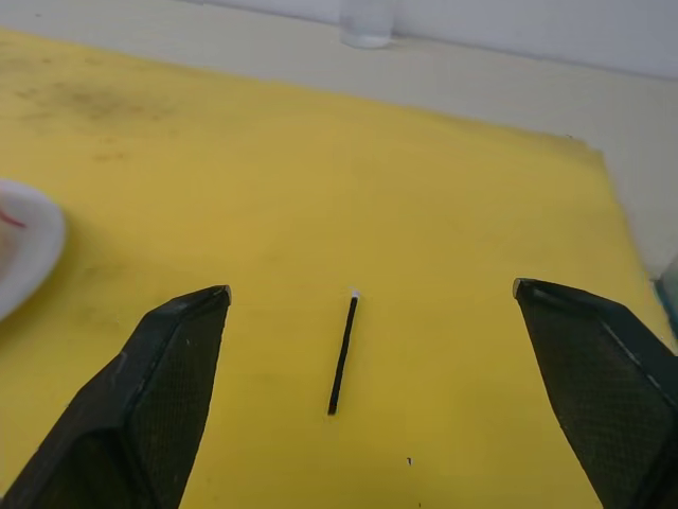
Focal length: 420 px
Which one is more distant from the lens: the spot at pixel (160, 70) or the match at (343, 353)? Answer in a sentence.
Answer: Comparing the match at (343, 353) and the spot at pixel (160, 70), the more distant object is the spot at pixel (160, 70).
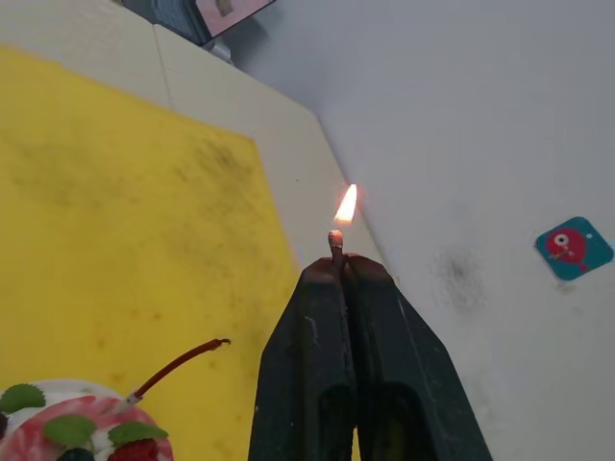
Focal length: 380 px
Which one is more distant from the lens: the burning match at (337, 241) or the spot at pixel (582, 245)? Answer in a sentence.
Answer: Comparing the spot at pixel (582, 245) and the burning match at (337, 241), the more distant object is the spot at pixel (582, 245).
